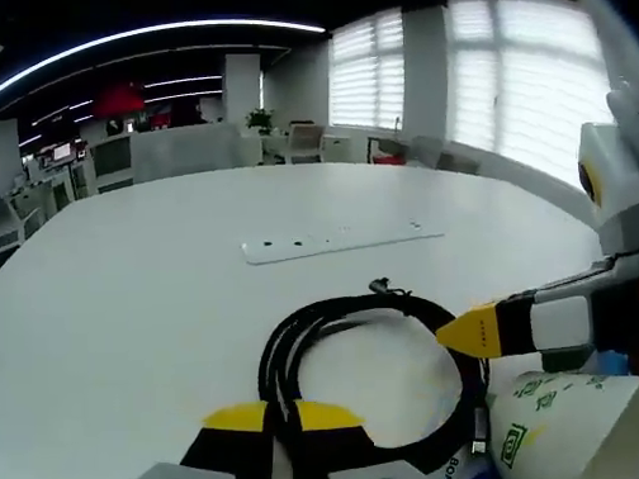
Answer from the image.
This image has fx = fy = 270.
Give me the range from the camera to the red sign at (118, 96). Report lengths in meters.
It's about 2.124 meters away.

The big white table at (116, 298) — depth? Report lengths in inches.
That's 7.5 inches.

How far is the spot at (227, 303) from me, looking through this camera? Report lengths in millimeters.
Close to 201 millimeters.

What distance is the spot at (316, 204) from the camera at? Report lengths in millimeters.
Estimated at 451 millimeters.

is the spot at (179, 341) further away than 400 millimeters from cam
No.

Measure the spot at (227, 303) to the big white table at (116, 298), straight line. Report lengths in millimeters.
My estimate is 113 millimeters.

